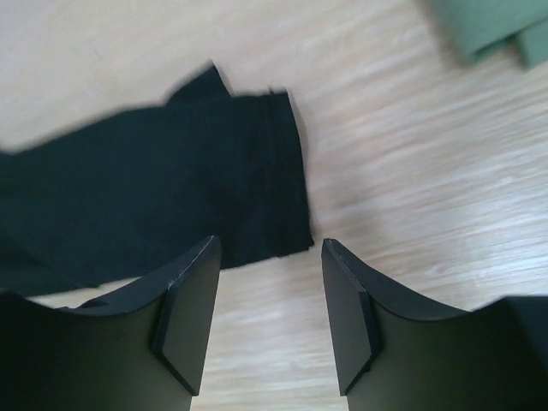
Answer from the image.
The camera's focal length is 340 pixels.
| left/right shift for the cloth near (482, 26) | 9.9 cm to the right. |
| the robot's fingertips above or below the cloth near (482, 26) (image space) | Below. |
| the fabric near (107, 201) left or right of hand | Left. |
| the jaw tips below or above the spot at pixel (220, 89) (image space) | Below. |
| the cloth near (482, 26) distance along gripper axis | 8.2 cm. |
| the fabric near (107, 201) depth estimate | 27.1 cm. |
